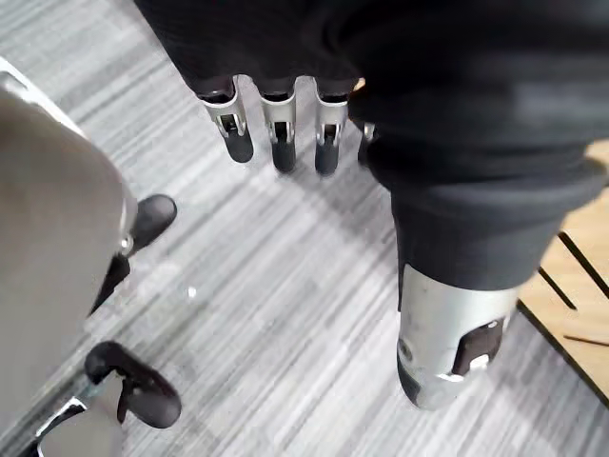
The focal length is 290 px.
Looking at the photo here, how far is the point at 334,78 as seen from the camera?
9.7 cm

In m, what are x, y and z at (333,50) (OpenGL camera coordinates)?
(0.005, 0.044, -0.068)

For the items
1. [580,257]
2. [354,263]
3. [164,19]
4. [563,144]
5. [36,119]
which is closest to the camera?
[563,144]

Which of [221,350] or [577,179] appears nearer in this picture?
[577,179]

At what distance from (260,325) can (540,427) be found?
75.1 cm

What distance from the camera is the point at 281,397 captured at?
582 millimetres

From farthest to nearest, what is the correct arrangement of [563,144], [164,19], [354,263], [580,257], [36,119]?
[354,263] > [580,257] > [36,119] > [164,19] > [563,144]

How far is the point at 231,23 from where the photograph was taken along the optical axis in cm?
7.1

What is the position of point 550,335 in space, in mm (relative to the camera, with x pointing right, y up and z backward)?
(616, -258, -745)

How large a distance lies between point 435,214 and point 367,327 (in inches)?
24.36

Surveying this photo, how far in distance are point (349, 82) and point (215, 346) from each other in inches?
22.41

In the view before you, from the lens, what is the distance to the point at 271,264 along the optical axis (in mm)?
609

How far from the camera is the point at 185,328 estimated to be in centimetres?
55.5

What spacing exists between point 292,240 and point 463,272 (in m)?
0.562

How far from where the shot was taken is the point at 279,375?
1.925 feet

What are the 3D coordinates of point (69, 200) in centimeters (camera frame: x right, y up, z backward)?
(-13.6, 2.0, -16.1)

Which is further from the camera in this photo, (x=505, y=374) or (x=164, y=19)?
(x=505, y=374)

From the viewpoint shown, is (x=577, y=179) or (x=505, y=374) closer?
(x=577, y=179)

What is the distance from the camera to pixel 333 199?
0.654m

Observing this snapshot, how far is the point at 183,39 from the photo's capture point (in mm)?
78

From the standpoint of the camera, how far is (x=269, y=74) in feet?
0.293

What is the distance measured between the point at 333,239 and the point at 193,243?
0.294 m

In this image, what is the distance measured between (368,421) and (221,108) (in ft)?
2.244
